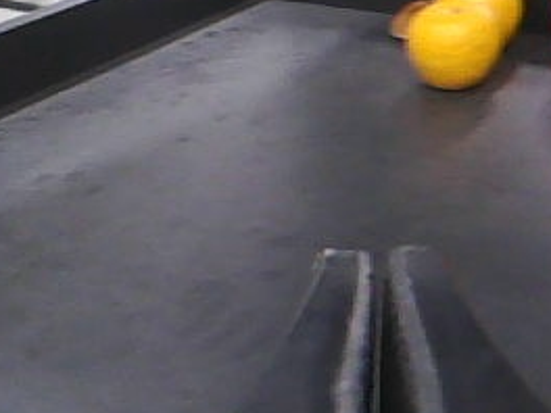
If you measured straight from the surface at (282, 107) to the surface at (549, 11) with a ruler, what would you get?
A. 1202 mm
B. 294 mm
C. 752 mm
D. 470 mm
B.
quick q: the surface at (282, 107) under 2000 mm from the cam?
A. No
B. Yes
B.
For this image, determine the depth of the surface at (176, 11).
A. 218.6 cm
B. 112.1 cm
B.
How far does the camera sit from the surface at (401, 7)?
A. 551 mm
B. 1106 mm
B.
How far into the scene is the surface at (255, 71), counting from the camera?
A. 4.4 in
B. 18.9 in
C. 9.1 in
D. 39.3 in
D.
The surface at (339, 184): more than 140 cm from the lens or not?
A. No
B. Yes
A.
